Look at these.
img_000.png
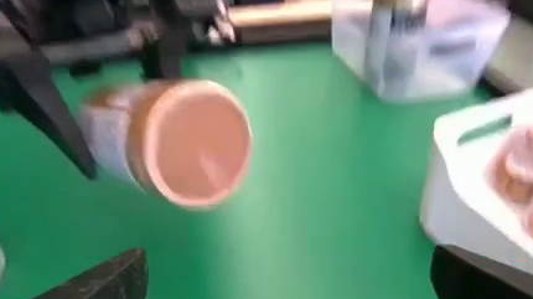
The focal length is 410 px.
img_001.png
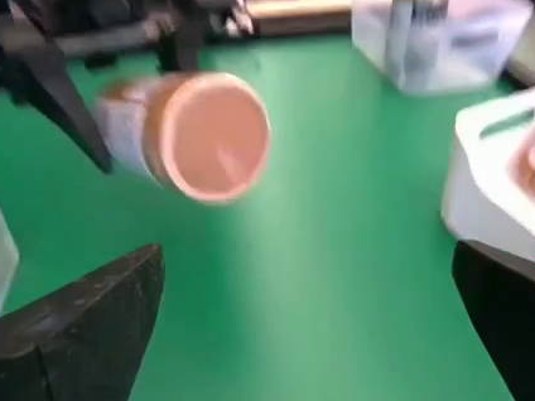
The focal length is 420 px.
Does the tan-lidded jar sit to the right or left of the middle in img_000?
Left
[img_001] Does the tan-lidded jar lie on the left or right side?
Left
